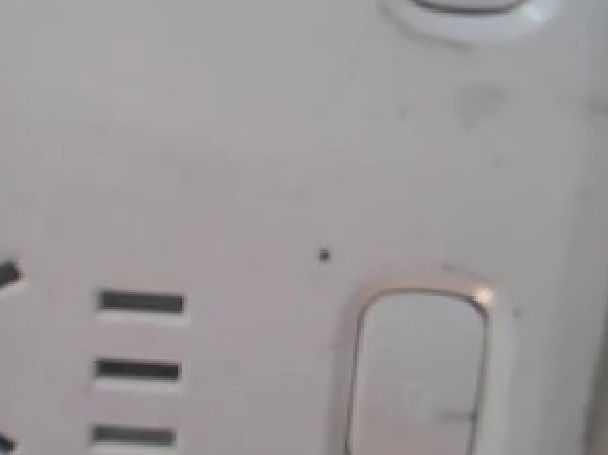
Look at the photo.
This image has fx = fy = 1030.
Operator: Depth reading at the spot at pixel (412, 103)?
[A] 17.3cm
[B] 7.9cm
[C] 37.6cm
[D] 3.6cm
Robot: [B] 7.9cm
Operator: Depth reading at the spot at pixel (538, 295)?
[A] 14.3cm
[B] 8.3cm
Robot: [B] 8.3cm
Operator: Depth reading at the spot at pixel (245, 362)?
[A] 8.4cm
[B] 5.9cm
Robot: [A] 8.4cm
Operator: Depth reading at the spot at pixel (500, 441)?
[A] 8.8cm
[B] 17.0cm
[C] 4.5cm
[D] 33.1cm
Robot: [A] 8.8cm
